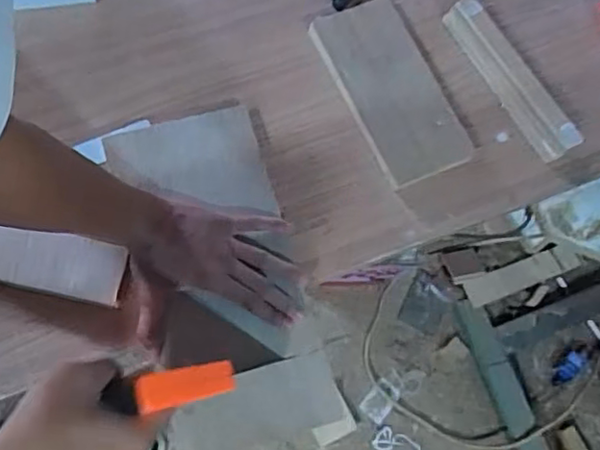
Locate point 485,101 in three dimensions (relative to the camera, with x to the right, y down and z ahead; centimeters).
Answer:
(20.0, -13.4, 72.1)

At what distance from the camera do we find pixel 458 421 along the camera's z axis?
1.33 m

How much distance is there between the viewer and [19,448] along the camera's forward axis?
1.040 feet

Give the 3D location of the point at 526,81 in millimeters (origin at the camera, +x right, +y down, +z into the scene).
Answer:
(236, -150, 701)

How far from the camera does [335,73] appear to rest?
2.276 feet

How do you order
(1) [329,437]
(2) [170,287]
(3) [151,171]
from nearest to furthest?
(2) [170,287] → (3) [151,171] → (1) [329,437]

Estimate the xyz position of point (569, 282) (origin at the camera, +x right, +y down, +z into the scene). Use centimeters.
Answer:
(58.1, 12.8, 143.4)

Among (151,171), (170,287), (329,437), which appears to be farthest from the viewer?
(329,437)

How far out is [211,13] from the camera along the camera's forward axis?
0.70 meters

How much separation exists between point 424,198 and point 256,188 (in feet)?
0.58

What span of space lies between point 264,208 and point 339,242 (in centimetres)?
8.5

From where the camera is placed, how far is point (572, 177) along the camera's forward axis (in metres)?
0.70

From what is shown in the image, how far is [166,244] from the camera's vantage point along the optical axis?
0.56 metres

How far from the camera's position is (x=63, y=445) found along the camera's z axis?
32.8cm

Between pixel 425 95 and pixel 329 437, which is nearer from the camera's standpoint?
pixel 425 95

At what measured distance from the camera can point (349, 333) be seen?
4.483 feet

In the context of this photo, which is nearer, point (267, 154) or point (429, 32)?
point (267, 154)

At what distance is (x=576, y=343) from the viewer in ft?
4.62

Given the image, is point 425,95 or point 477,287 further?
point 477,287

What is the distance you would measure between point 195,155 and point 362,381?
860 millimetres

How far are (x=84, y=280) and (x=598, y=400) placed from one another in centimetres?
120.3

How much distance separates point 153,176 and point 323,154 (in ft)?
0.59

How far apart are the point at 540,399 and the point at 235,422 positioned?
1002 millimetres
